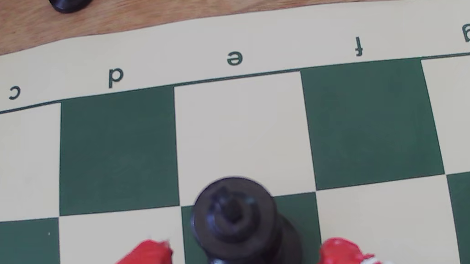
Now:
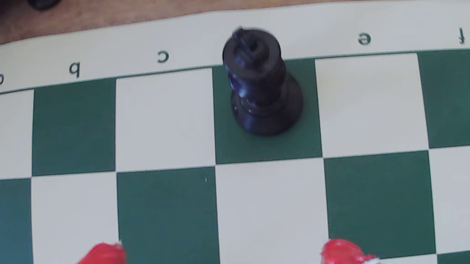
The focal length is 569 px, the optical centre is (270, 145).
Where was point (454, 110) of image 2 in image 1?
[350, 138]
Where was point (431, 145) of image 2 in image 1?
[319, 186]
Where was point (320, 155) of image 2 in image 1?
[176, 203]
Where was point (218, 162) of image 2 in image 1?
[62, 212]
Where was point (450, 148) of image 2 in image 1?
[345, 189]
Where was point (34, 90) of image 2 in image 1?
out of view
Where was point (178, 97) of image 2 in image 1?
[26, 137]
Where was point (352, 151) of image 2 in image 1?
hidden
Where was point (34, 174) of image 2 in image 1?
out of view
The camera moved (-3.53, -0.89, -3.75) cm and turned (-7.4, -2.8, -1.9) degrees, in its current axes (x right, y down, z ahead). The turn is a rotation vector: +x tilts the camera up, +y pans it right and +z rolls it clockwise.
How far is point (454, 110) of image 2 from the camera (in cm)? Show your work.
In image 1: (350, 138)
Lens distortion: too large to triangulate
Estimated depth ≈ 19.3 cm
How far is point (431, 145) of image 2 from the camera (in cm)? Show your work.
In image 1: (319, 186)
Lens distortion: too large to triangulate
Estimated depth ≈ 19.1 cm
